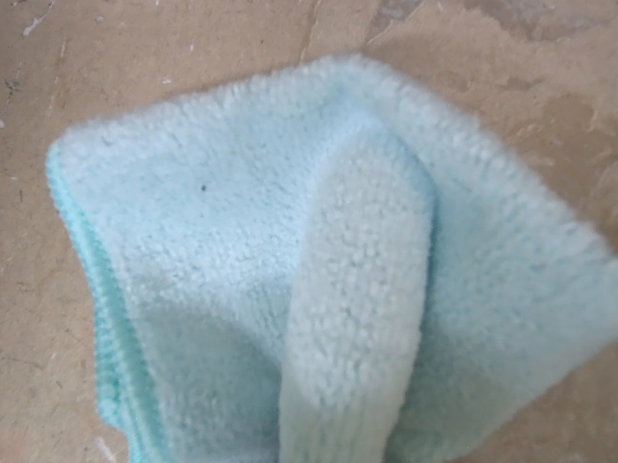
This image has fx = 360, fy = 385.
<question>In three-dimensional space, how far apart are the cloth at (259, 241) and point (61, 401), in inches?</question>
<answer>3.1 inches</answer>
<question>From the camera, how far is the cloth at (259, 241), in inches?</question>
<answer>3.8 inches</answer>
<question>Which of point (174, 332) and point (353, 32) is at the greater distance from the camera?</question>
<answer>point (353, 32)</answer>
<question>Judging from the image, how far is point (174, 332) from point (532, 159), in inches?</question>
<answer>4.5 inches</answer>
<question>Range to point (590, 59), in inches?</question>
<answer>4.3 inches</answer>
